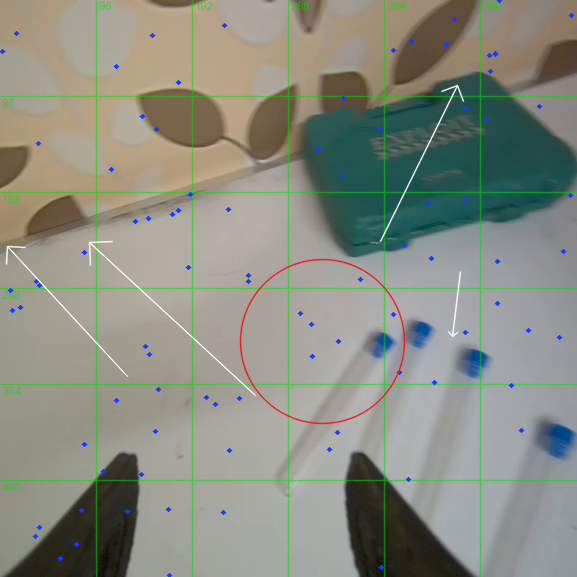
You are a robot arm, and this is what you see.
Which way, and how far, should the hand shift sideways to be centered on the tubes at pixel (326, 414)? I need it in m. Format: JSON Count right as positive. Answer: {"right_m": 0.076}
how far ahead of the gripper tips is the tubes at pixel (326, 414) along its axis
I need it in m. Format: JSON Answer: {"answer_m": 0.148}
